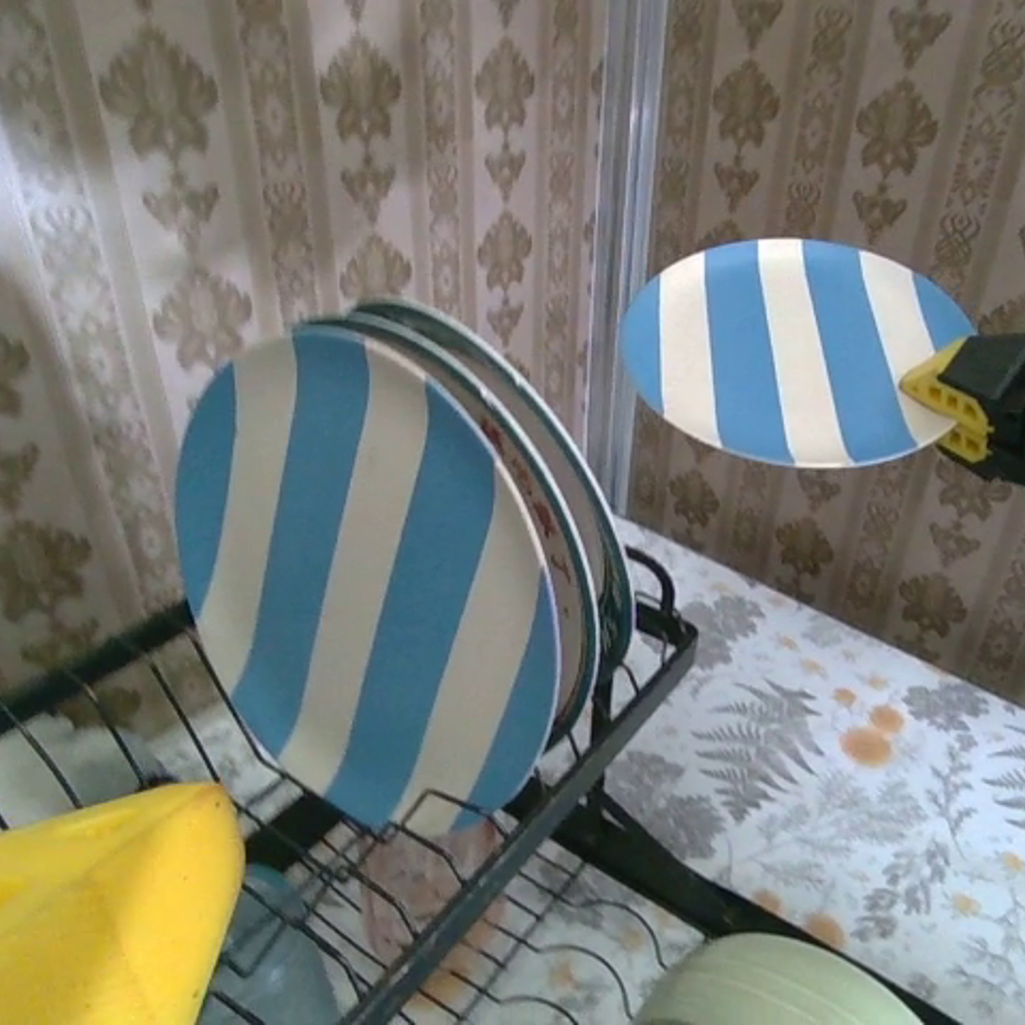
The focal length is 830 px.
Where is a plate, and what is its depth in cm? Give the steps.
Pixel: (370, 596)
Opposite edges: (271, 342), (463, 822)
Apparent span = √((463 - 271)² + (822 - 342)²) = 517 px
Actual span ≈ 19.4 cm
Depth = focal length × actual span / apparent span = 830 × 19.4 / 517 = 31.1 cm
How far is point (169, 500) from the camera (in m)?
0.584
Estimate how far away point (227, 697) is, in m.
0.377
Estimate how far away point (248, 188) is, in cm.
54.8
